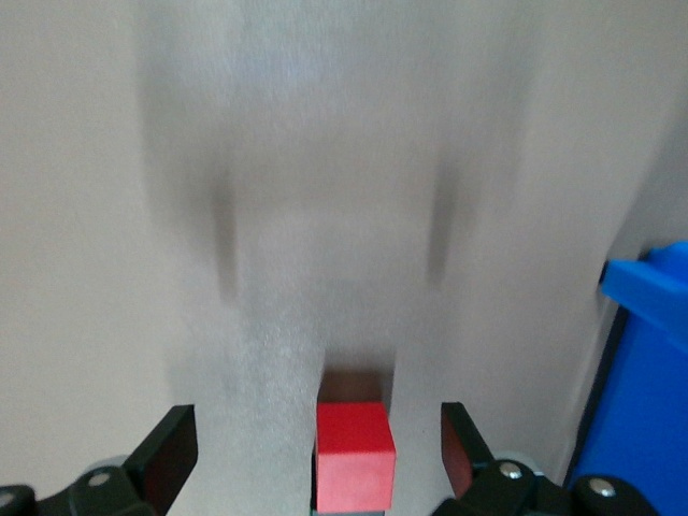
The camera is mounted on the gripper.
> quick check: the red cube left or right of the tool tip
A. right B. left
A
> tcp to the red cube along the approach axis, how far
A. 35 millimetres B. 17 millimetres
B
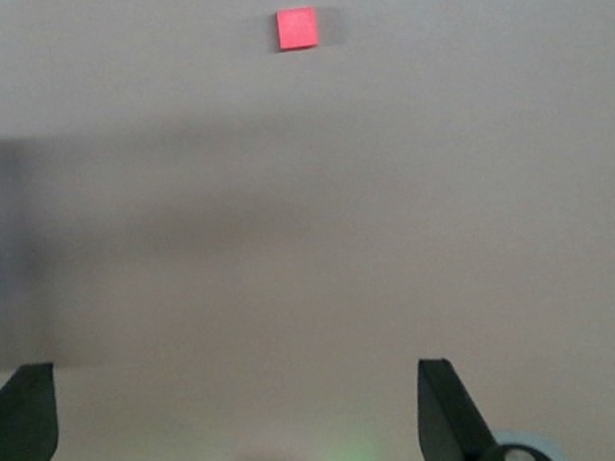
> quick check: the small red cube left or right of the tool tip
A. right B. left
A
> tcp to the small red cube along the approach axis, how far
A. 422 millimetres B. 264 millimetres
A
